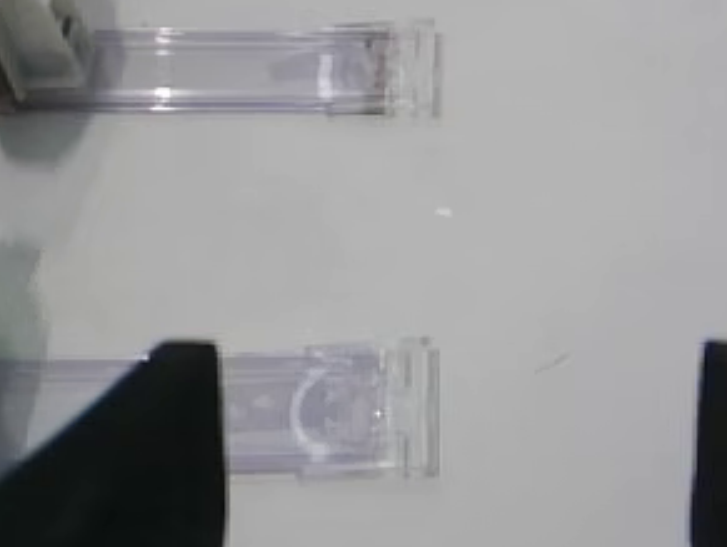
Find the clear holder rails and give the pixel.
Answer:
[293, 413]

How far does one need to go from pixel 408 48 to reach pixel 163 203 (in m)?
0.096

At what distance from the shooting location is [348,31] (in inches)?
15.91

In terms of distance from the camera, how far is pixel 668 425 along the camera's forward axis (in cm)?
32.3

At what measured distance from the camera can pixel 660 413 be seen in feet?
1.068

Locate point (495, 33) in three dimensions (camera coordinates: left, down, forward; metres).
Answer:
(-0.044, -0.081, 0.403)

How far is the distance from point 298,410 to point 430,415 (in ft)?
0.115

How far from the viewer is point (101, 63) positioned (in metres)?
0.396

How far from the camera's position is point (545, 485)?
316 mm

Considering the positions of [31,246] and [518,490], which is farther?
[31,246]

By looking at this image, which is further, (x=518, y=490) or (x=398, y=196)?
(x=398, y=196)

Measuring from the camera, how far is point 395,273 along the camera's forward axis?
0.352 metres

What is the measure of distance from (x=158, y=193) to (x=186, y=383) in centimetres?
26.8

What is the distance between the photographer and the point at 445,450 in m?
0.322

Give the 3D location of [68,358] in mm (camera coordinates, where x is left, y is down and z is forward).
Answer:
(79, 22, 341)

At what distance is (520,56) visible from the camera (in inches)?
15.61

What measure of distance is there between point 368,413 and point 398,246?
0.054m
